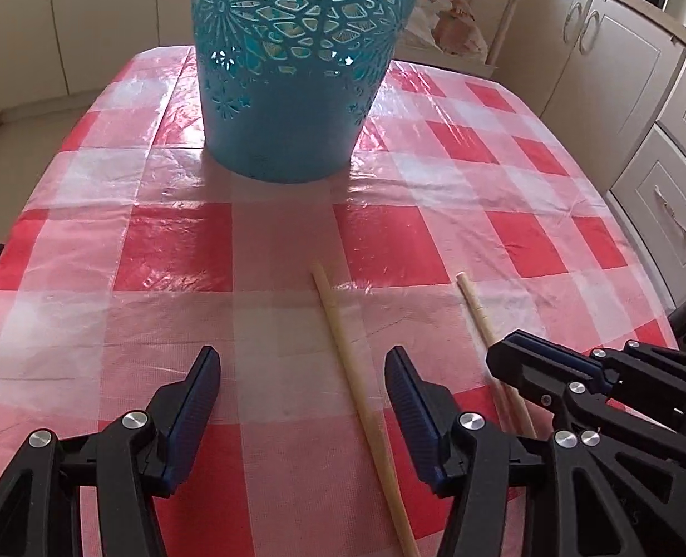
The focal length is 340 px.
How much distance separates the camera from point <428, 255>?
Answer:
18 cm
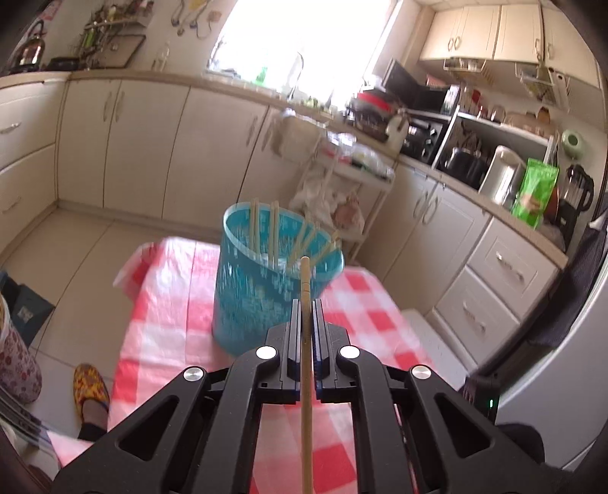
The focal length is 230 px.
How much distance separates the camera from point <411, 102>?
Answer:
132 cm
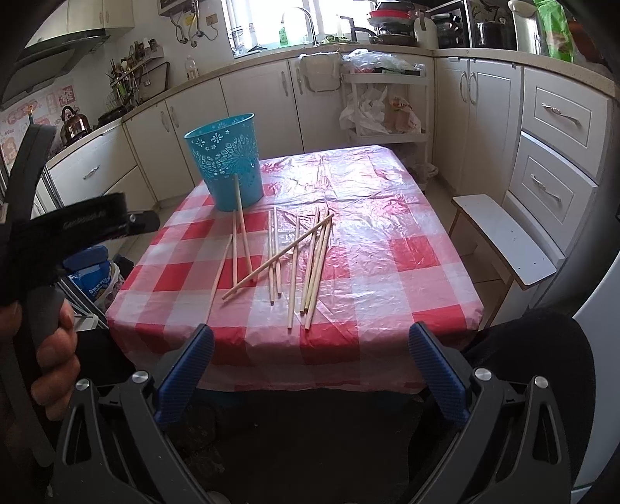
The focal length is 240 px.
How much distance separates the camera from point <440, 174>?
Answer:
110 cm
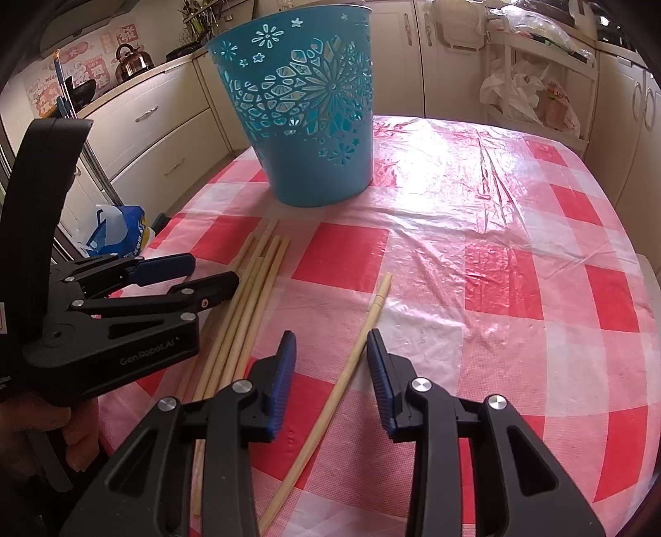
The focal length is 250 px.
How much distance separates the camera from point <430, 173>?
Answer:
22 cm
